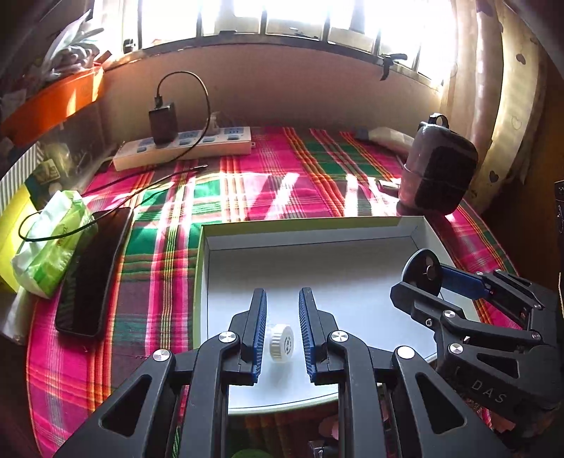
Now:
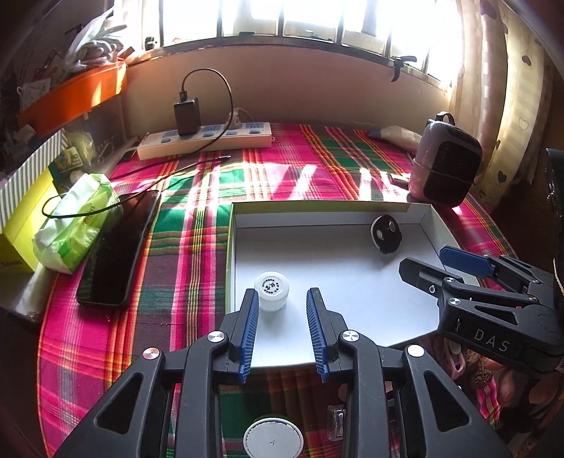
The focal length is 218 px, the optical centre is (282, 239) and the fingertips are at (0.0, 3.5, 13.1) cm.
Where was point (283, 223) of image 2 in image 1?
[259, 243]
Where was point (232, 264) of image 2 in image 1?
[202, 293]
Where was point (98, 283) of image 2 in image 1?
[78, 306]
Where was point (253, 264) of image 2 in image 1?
[228, 291]
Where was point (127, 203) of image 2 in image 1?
[101, 222]
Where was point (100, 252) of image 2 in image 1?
[75, 275]
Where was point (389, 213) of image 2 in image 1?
[378, 228]
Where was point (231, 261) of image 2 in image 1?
[200, 291]
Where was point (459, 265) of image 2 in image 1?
[454, 288]
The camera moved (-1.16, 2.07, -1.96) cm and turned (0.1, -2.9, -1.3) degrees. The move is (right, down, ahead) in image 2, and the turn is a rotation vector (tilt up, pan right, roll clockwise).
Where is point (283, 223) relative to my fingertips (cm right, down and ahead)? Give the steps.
Match in image 1: (259, 243)
Lens distortion: small
With the camera's turn undone = (259, 243) rotated by (-0.1, 2.9, 1.3) degrees = (270, 243)
Shift in y = 243 - 223 = 20 px
Pixels from centre = 243 - 239 = 4 px
Depth = (focal length × move down - pixels from centre × move ahead) / shift = (218 × 2.07 - 4 × (-1.96)) / 20 = (451.26 - (-7.84)) / 20 = 459.1 / 20 = 23.0 cm
Right of the camera = (x - centre x) × depth / focal length = (283 - 282) × 23.0 / 218 = 0.1 cm
Down from the camera = (y - centre y) × depth / focal length = (223 - 239) × 23.0 / 218 = -1.7 cm
From the fingertips = (right, down, depth) - fingertips = (0.1, -1.7, 23.0) - (0.0, 3.5, 13.1) = (0.1, -5.2, 9.9) cm
Would the fingertips close on that exact spot? no
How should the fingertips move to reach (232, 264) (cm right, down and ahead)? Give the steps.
Match in image 1: (202, 293)
Lens distortion: too large to triangulate
Estimated depth ≈ 17.2 cm
Right of the camera = (x - centre x) × depth / focal length = (232 - 282) × 17.2 / 218 = -3.9 cm
Down from the camera = (y - centre y) × depth / focal length = (264 - 239) × 17.2 / 218 = 2.0 cm
From the fingertips = (right, down, depth) - fingertips = (-3.9, 2.0, 17.2) - (0.0, 3.5, 13.1) = (-3.9, -1.5, 4.1) cm
Would the fingertips close on that exact spot? no
